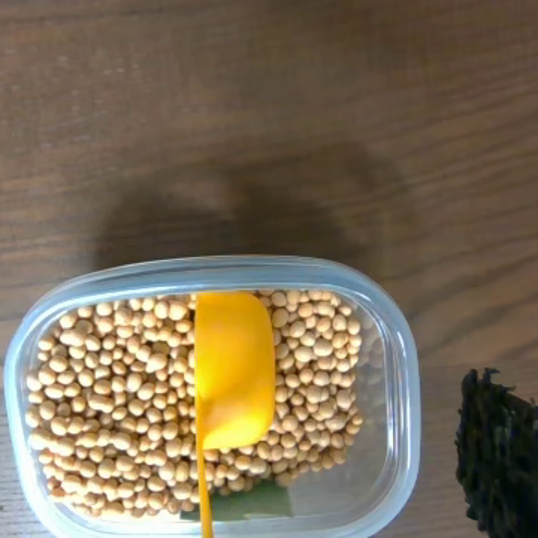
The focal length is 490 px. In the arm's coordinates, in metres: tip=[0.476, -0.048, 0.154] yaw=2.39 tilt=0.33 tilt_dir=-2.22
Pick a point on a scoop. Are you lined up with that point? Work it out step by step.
Scoop: pixel (235, 375)
Spot straight below the gripper: (208, 328)
Error right in the image ≈ 0.011 m
Error up in the image ≈ -0.019 m
Image right, in the arm's axes = (cos(yaw), sin(yaw)) = (cos(2.39), sin(2.39)) = (-0.731, 0.683)
Image up, in the arm's axes = (-sin(yaw), cos(yaw)) = (-0.683, -0.731)
Move = error right × image right + error up × image up = 0.011 × (-0.731, 0.683) + (-0.019) × (-0.683, -0.731) = (0.005, 0.021) m
Goal = tip + move = (0.476, -0.048) + (0.005, 0.021) = (0.481, -0.027) m
Length of the move = √(0.005² + 0.021²) = 0.022 m
Lined up (within 0.02 m)? 0.022 ≥ 0.02, so no
